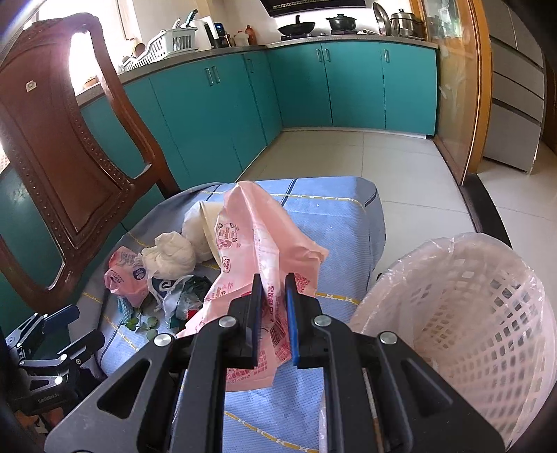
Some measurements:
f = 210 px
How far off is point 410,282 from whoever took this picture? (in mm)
156 millimetres

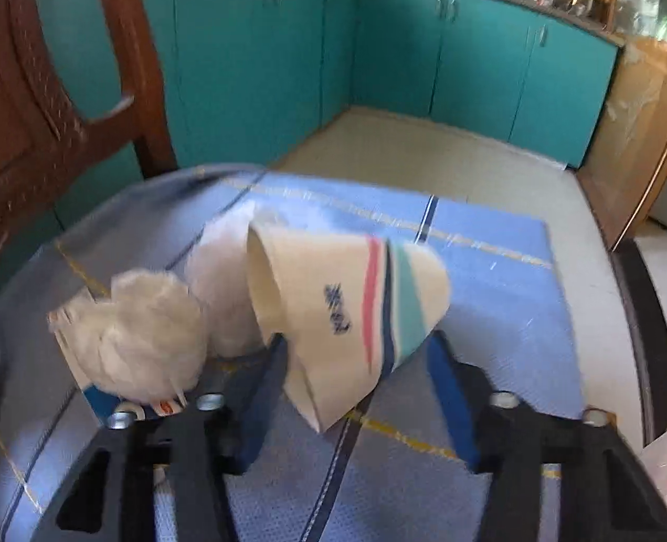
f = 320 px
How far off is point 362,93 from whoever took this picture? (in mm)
1474 millimetres

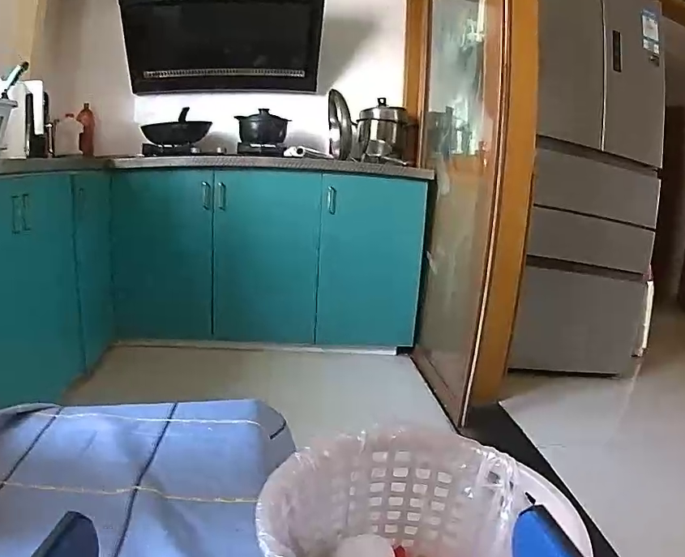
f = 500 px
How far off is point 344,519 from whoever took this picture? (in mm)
457 millimetres

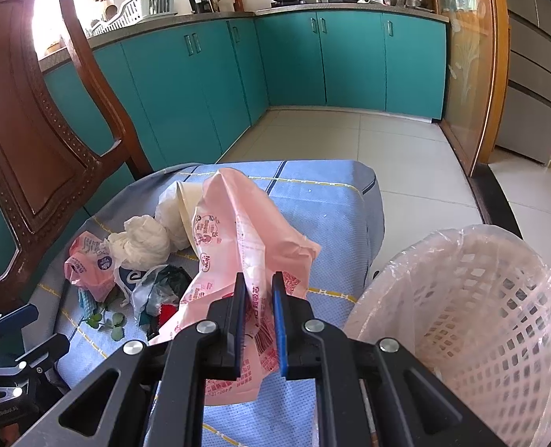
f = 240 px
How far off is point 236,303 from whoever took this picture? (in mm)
91 millimetres

